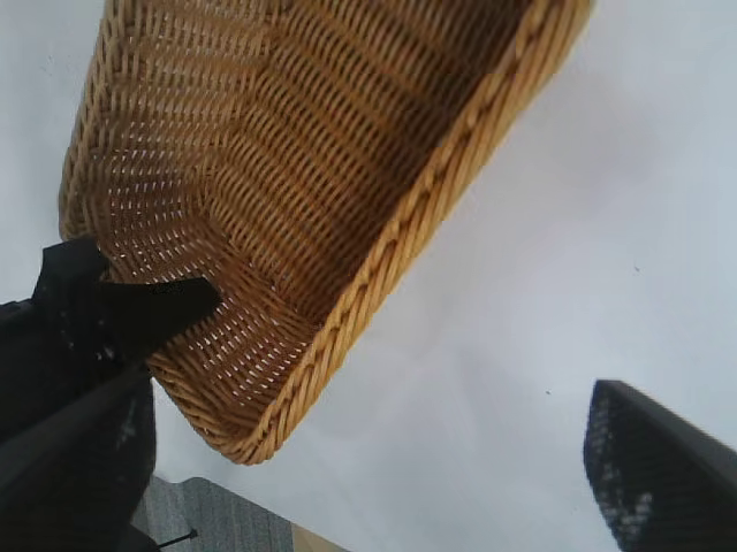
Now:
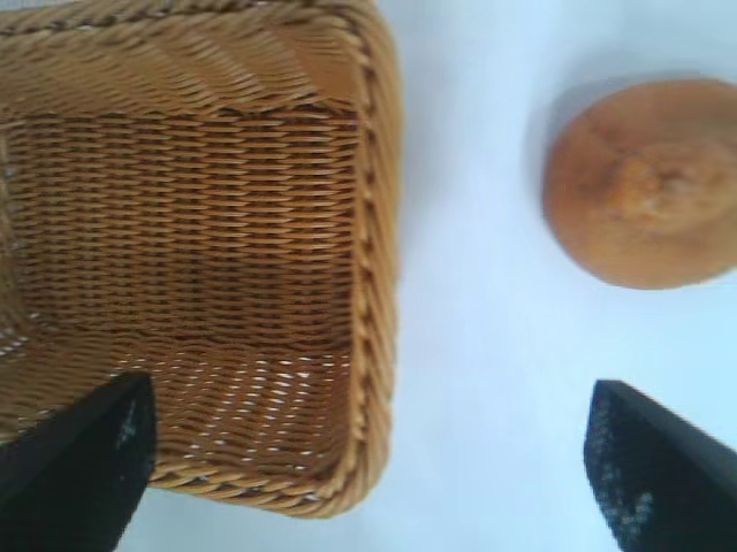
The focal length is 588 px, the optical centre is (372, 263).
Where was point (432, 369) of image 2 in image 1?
[699, 354]
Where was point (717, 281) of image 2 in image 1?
out of view
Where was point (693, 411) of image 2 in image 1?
out of view
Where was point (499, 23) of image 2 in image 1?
out of view
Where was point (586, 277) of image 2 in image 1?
out of view
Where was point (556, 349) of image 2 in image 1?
out of view
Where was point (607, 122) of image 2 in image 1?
out of view
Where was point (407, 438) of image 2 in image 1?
hidden
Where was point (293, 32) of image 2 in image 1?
out of view
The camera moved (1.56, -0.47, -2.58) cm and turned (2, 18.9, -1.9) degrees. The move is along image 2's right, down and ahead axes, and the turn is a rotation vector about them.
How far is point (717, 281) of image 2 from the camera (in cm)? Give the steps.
In image 1: out of view, so can't triangulate
Depth ≈ 25.0 cm
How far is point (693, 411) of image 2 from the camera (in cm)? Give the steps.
In image 1: out of view, so can't triangulate
Depth ≈ 26.1 cm
